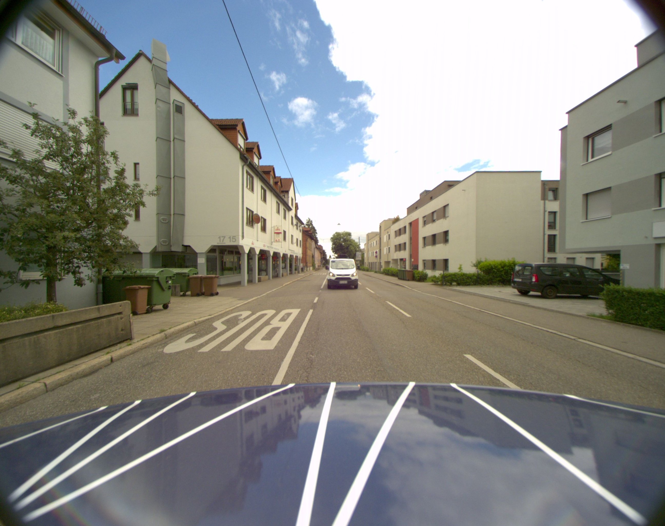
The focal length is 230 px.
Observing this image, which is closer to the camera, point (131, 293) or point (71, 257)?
point (71, 257)

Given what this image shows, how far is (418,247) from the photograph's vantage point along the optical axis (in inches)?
1317

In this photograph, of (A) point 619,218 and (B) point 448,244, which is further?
(B) point 448,244

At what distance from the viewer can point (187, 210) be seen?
16.2m

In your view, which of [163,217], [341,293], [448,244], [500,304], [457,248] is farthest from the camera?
[448,244]

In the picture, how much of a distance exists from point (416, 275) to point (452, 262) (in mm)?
5399

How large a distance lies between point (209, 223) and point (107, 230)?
1032 centimetres

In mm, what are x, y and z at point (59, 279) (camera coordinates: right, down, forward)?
(-6581, 320, 5602)

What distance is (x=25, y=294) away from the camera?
5863 millimetres

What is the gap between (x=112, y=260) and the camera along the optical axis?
5.92 m

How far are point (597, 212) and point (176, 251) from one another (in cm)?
2342

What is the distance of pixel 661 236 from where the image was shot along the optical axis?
8.63 m

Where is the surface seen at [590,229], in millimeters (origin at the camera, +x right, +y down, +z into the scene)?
(12139, -1690, 11018)

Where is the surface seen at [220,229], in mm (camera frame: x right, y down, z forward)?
(-7707, -2418, 15883)

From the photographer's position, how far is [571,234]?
39.0 feet

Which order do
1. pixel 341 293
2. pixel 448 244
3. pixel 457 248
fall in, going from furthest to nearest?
pixel 448 244 → pixel 457 248 → pixel 341 293

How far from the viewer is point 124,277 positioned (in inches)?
292

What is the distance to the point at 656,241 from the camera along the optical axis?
346 inches

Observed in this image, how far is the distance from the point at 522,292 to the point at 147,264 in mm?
22518

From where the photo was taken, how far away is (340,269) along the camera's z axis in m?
15.3

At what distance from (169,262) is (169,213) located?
221 inches

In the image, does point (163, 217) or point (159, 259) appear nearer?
point (163, 217)

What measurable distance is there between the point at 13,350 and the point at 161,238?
1487cm
